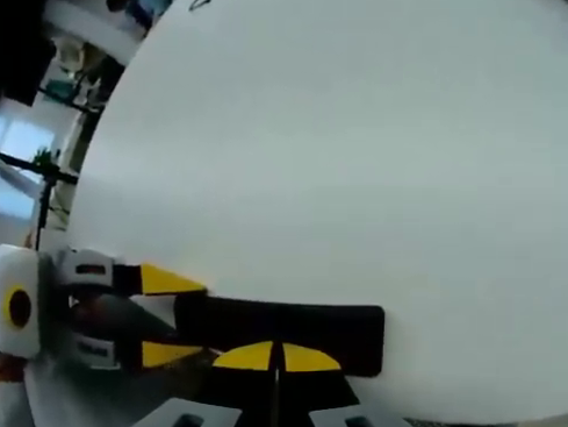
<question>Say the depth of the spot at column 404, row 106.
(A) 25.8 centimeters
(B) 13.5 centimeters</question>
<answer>(B)</answer>
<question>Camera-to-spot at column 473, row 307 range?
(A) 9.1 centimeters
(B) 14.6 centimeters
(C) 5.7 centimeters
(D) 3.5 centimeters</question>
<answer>(A)</answer>
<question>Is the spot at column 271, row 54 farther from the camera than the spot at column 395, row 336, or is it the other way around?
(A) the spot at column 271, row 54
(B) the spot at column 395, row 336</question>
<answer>(A)</answer>
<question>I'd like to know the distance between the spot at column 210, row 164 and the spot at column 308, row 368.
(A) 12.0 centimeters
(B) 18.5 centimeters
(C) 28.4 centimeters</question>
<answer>(B)</answer>
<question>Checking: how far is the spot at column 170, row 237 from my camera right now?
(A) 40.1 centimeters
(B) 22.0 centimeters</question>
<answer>(B)</answer>
